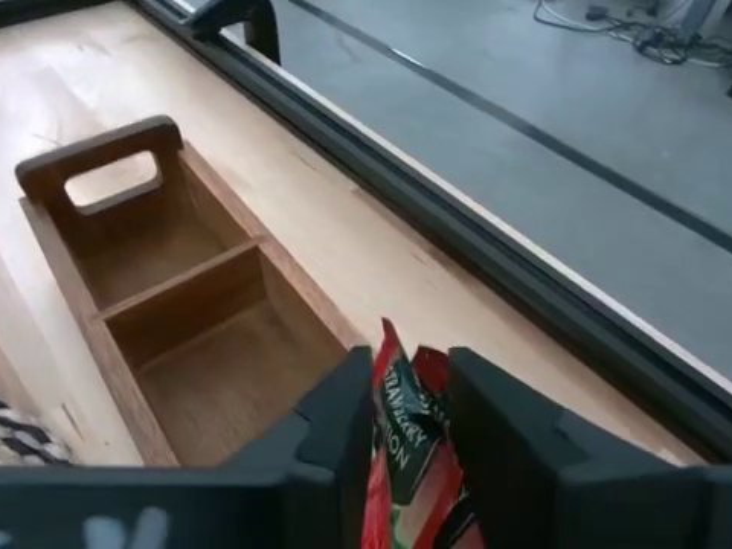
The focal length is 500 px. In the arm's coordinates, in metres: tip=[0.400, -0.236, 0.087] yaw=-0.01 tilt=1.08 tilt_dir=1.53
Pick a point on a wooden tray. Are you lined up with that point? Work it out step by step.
Wooden tray: pixel (217, 333)
Going straight down, the gripper lands at: (374, 504)
Offset right in the image ≈ -0.070 m
Offset up in the image ≈ 0.068 m
Image right, in the arm's axes = (cos(yaw), sin(yaw)) = (cos(-0.01), sin(-0.01)) = (1.000, -0.010)
Image up, in the arm's axes = (-sin(yaw), cos(yaw)) = (0.010, 1.000)
Move = offset right × image right + offset up × image up = -0.070 × (1.000, -0.010) + 0.068 × (0.010, 1.000) = (-0.069, 0.069) m
Target = tip + move = (0.400, -0.236) + (-0.069, 0.069) = (0.331, -0.167) m
Distance to move = √((-0.069)² + 0.069²) = 0.098 m
Lined up (within 0.02 m)? 0.098 ≥ 0.02, so no
